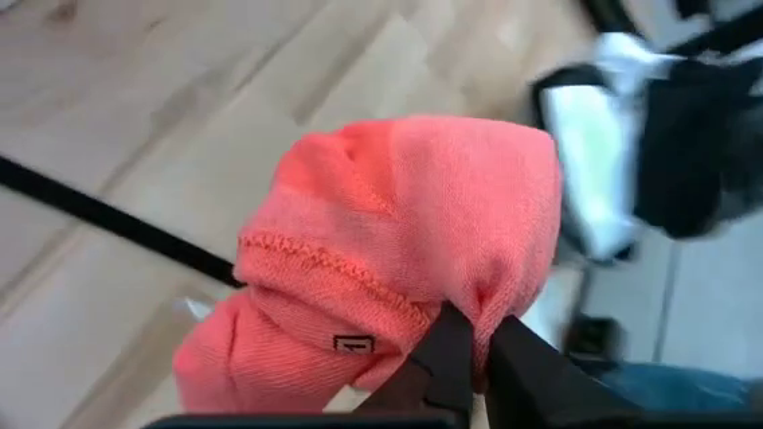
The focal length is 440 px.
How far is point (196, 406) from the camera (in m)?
0.12
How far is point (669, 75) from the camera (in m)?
0.34
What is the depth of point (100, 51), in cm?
23.2
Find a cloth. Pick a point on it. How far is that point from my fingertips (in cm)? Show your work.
Where the fingertips would meet: pixel (473, 322), depth ≈ 11.0 cm
Cloth: pixel (405, 222), depth ≈ 10.6 cm
Ahead = object depth - fingertip depth = 10.6 - 11.0 = -0.4 cm
Right of the fingertips ≈ -1.7 cm
Down from the fingertips ≈ -2.5 cm
Distance = √(ahead² + right² + down²) = √((-0.4)² + (-1.7)² + (-2.5)²) = 3.0 cm
